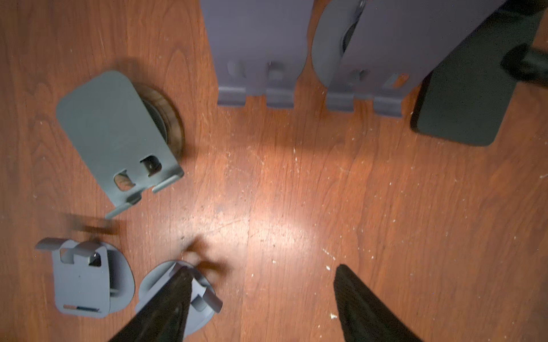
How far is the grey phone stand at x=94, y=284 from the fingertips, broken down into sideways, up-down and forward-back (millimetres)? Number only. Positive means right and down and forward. -173, 98, 61
